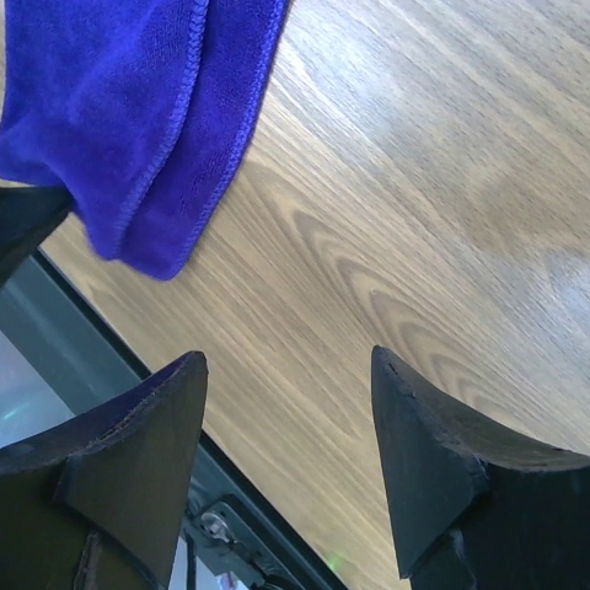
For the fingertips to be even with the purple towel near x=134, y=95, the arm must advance 0.144 m.
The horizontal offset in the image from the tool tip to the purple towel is 0.076 m left.
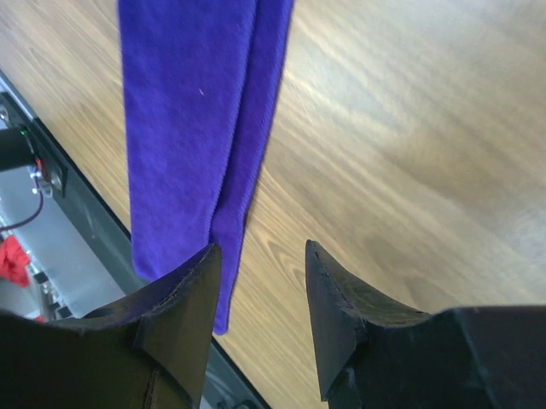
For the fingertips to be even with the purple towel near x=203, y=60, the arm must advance 0.145 m.
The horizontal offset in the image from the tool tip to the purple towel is 0.043 m left.
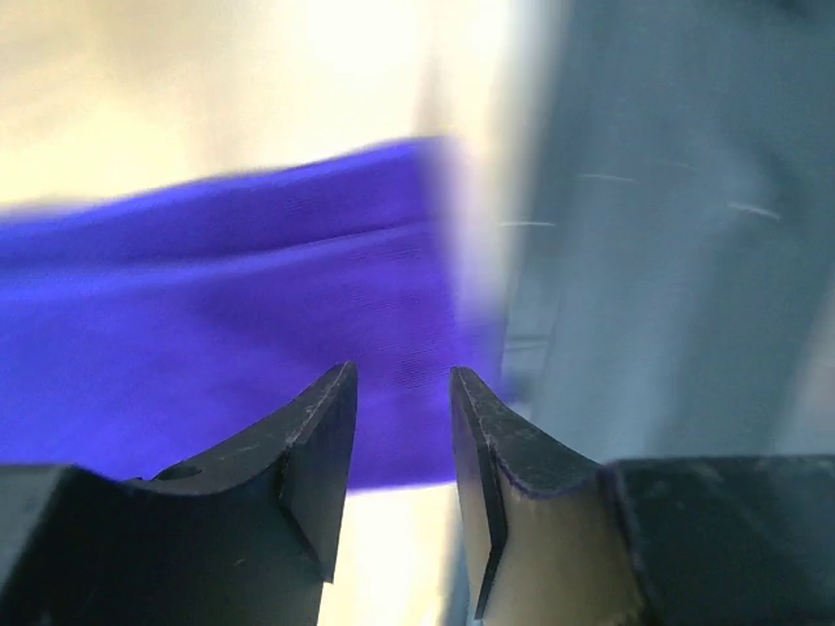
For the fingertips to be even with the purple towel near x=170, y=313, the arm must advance 0.063 m.
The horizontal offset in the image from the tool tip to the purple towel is 0.105 m left.
